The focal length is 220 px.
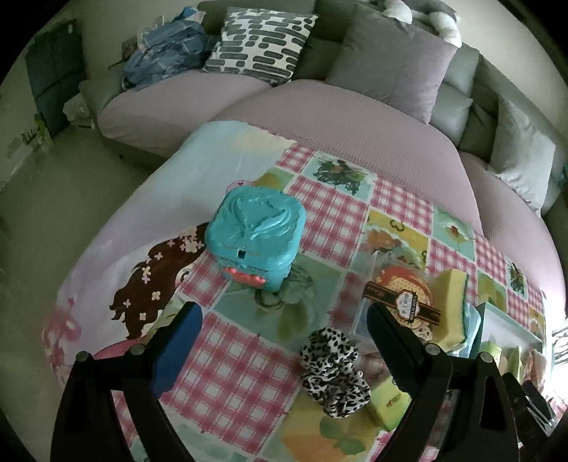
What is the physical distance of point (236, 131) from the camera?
40.2cm

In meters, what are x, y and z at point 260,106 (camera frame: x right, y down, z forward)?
(-0.060, -0.373, 0.503)

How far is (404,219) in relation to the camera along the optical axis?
317 mm

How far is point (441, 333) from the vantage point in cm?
16.3

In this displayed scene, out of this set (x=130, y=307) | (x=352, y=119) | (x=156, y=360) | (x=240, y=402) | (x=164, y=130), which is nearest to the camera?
(x=156, y=360)

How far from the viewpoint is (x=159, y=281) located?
23.2 centimetres

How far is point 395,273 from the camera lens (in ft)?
0.66

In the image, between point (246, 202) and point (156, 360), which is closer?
point (156, 360)

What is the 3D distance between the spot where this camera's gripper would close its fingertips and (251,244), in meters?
0.06

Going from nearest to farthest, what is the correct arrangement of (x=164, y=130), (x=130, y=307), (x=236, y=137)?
(x=130, y=307), (x=236, y=137), (x=164, y=130)

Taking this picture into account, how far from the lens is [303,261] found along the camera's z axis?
0.27 m

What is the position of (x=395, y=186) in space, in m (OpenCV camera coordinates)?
(0.207, -0.107, 0.355)

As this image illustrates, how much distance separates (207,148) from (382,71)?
0.65m

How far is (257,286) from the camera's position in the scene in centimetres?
22.6

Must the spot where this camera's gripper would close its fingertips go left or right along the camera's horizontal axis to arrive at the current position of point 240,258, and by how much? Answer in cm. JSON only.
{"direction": "left", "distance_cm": 3.5}

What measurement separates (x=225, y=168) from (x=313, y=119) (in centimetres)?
28.7

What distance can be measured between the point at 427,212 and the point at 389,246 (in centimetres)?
13.2

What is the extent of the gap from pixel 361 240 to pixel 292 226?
14.2cm

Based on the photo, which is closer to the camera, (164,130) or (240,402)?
(240,402)

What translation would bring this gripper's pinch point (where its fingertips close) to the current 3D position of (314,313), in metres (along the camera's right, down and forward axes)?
(0.036, 0.043, 0.104)

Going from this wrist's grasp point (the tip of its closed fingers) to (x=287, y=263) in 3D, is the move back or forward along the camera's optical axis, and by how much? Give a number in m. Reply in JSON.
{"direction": "forward", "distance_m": 0.048}

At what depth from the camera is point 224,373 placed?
0.19 meters

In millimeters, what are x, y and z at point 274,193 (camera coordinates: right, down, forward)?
(-9, -49, 207)

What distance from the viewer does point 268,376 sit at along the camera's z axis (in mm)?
194

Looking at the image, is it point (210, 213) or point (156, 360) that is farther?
point (210, 213)

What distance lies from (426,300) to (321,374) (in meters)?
0.13

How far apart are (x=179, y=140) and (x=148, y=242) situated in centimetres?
46.1
